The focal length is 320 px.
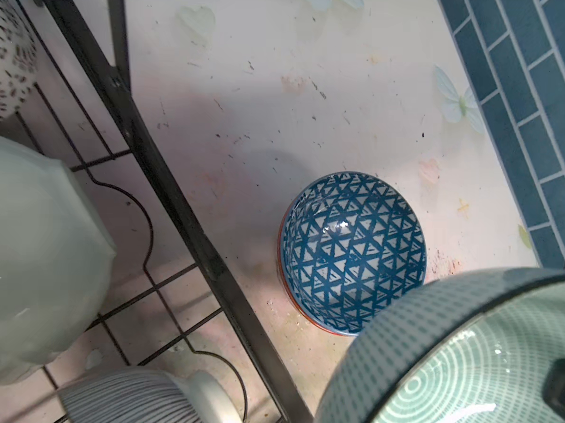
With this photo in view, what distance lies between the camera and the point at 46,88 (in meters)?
0.27

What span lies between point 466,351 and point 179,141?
26.0 centimetres

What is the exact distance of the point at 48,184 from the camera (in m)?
0.15

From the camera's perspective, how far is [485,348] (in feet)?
0.35

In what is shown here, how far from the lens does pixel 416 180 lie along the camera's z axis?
1.267 feet

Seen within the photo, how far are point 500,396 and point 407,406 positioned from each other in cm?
3.6

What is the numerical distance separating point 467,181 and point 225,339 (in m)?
0.37

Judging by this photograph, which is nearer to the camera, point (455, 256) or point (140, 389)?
point (140, 389)

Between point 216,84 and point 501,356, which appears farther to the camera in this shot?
point 216,84

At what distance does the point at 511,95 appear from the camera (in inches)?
19.62

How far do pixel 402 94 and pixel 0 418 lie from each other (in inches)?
18.48

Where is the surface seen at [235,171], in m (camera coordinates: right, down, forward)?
(-0.041, -0.031, 0.301)

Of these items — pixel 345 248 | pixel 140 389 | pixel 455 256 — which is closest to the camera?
pixel 140 389

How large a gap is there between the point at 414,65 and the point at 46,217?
1.494ft

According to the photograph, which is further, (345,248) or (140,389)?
(345,248)

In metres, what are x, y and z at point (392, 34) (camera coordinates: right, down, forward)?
(0.151, -0.220, 0.448)

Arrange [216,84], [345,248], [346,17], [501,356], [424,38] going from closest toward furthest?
[501,356] < [345,248] < [216,84] < [346,17] < [424,38]

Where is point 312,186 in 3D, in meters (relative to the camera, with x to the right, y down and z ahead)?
(0.023, -0.016, 0.243)

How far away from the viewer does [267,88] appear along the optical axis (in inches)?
13.52

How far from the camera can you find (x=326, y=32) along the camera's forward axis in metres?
0.40

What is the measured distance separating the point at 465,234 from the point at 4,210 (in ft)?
1.41

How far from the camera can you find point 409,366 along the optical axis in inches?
2.21

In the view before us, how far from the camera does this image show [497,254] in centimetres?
40.3
